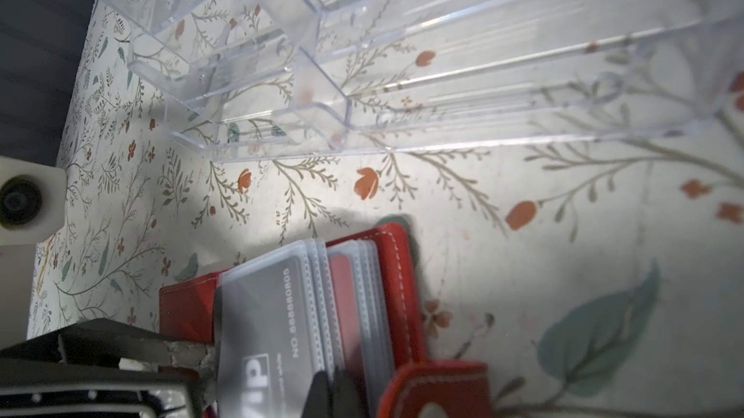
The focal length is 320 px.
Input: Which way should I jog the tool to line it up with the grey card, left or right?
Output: Left
